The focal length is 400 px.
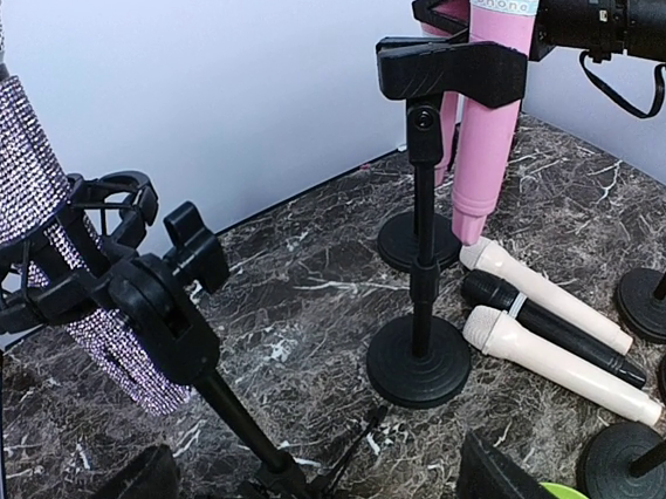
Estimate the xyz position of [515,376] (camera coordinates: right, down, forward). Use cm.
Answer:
(18.9, 12.9, 37.2)

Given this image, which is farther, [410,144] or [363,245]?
[363,245]

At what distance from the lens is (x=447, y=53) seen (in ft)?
0.599

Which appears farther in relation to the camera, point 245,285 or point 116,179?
point 245,285

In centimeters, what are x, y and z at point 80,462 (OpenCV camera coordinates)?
(-28.0, 23.9, 34.3)

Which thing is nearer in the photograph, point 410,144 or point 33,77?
point 410,144

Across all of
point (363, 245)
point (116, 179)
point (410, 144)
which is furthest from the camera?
point (363, 245)

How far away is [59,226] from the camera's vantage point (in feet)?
0.406

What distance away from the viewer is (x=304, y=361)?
424mm

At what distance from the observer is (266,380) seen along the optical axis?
0.411 m

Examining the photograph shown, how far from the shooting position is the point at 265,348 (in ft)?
1.451

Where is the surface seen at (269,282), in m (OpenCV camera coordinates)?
(-0.082, 0.043, 0.516)

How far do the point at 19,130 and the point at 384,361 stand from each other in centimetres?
36.4

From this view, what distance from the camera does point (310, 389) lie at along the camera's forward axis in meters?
0.397

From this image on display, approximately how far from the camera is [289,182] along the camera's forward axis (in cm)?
66.6

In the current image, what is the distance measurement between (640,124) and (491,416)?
2.185 ft

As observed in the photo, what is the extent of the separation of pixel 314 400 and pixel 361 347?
0.078 metres

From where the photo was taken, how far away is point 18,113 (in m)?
0.103

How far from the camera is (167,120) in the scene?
496 mm

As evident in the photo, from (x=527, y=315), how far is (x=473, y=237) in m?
0.174

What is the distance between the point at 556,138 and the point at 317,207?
50.3cm

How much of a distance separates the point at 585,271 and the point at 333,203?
0.386 metres

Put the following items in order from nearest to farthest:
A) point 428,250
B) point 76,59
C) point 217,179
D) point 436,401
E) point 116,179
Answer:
point 116,179, point 428,250, point 436,401, point 76,59, point 217,179
